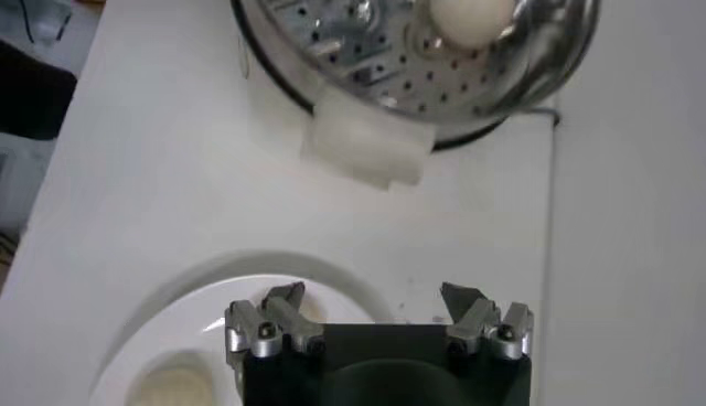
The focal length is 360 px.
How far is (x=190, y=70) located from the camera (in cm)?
39.4

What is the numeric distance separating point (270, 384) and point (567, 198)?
479 millimetres

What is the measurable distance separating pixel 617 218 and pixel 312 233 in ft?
1.373

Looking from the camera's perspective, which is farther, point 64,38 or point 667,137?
point 64,38

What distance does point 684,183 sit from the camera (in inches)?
20.89

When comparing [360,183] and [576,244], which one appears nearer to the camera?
[360,183]

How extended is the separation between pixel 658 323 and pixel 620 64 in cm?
37.5

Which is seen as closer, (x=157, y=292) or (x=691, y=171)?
(x=157, y=292)

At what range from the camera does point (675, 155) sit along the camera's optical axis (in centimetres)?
53.3

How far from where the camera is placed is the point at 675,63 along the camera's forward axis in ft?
1.832

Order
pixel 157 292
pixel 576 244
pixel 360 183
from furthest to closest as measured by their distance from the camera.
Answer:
pixel 576 244 → pixel 360 183 → pixel 157 292

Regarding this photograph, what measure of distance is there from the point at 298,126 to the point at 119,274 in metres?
0.236

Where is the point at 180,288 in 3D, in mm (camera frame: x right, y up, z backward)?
(-176, -84, -359)

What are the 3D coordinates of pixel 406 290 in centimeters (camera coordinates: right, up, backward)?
(5.6, -9.8, -41.2)

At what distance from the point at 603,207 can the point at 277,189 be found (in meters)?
0.437

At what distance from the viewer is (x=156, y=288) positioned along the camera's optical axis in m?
0.353

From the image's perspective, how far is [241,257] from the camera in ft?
1.234

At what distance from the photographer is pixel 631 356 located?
0.466m

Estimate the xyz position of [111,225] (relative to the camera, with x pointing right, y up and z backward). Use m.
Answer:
(-0.242, -0.021, -0.353)

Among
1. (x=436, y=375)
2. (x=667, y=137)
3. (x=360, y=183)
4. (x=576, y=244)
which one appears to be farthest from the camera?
(x=667, y=137)

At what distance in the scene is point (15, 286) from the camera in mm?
327

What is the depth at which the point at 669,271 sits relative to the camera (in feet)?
1.641

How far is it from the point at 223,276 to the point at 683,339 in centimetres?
60.3
